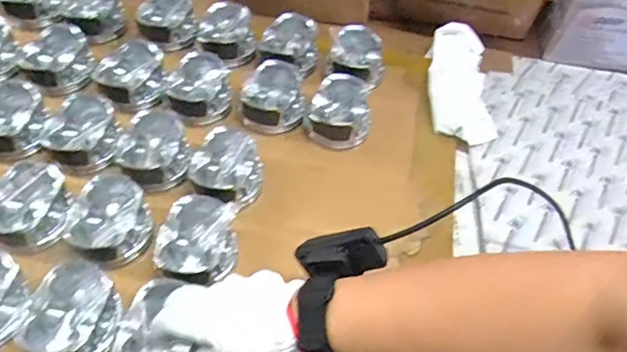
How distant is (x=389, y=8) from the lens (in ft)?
2.651

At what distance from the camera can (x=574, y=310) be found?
28.5 centimetres

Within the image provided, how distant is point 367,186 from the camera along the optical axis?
0.625 meters

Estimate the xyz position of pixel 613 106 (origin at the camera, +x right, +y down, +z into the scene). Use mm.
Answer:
(406, -95, 715)

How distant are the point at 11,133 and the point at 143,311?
0.863 ft

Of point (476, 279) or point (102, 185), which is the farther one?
point (102, 185)

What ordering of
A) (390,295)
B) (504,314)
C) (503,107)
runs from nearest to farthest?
(504,314)
(390,295)
(503,107)

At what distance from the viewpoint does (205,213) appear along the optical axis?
514mm

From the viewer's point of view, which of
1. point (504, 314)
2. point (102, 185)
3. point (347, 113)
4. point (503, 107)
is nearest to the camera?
point (504, 314)

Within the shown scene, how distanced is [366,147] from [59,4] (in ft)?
1.494

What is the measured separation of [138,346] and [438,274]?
10.15 inches

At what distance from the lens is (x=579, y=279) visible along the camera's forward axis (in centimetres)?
28.8

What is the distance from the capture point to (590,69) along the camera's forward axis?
2.522ft

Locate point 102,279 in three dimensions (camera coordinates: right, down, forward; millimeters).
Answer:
(-183, 90, 458)

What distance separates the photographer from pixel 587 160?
65.1cm

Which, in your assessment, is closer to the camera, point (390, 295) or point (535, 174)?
point (390, 295)

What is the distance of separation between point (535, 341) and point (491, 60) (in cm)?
53.6

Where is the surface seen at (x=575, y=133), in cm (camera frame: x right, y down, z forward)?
(33.7, -5.5, 68.0)

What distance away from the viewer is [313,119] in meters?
0.598

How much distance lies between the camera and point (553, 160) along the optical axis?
2.125ft

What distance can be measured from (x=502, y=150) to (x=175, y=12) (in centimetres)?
46.3

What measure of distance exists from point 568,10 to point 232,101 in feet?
1.506

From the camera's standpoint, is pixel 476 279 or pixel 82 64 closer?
pixel 476 279
